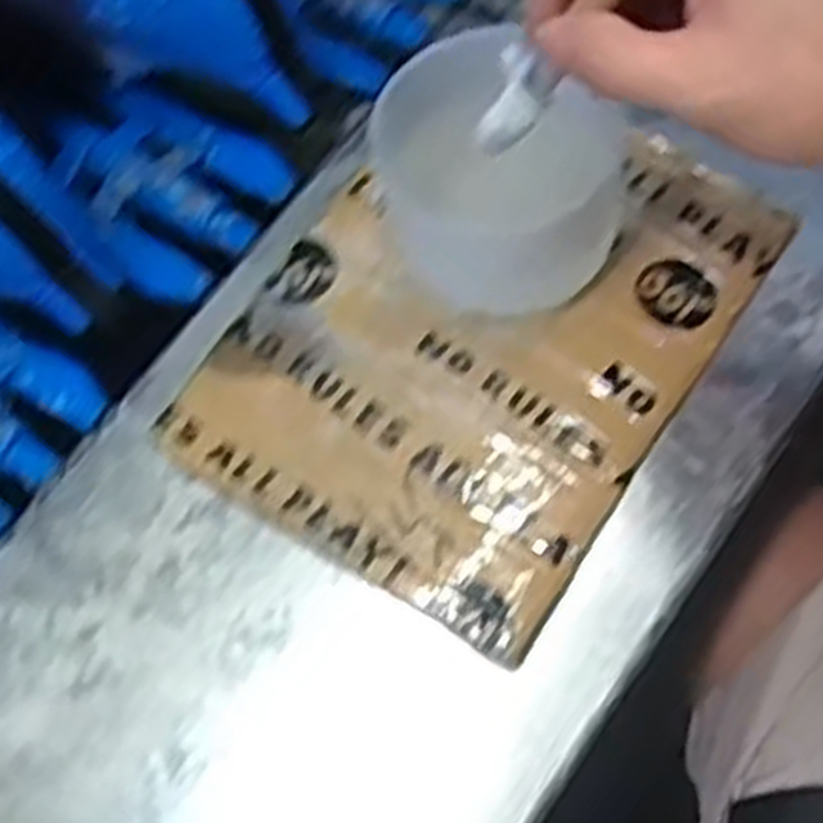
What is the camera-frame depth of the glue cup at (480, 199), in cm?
48.2
